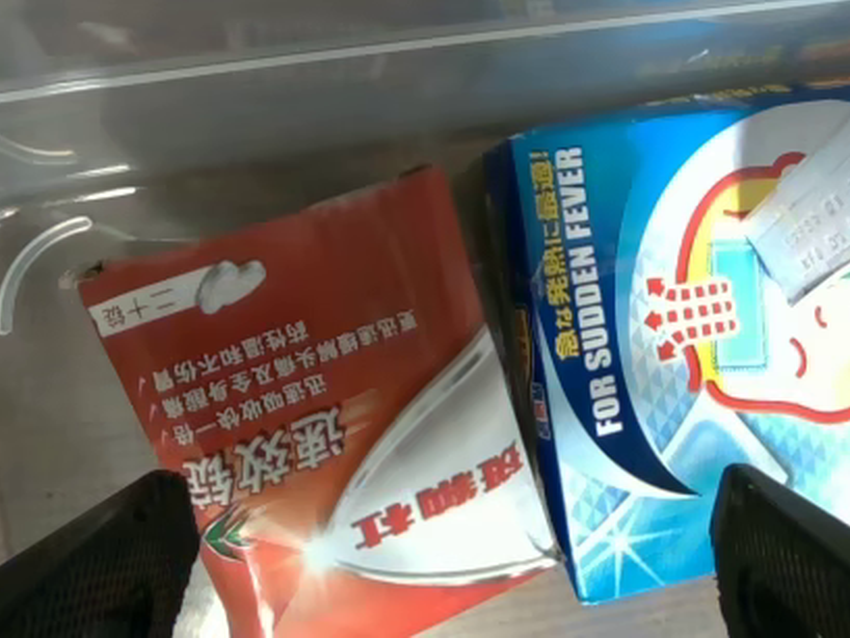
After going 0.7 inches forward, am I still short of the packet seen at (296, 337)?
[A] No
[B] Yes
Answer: B
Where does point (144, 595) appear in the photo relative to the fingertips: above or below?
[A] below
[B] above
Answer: A
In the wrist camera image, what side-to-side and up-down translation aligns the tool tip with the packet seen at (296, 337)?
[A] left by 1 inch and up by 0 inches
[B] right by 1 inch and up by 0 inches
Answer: A
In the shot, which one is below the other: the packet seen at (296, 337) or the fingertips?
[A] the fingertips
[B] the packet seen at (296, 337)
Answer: A
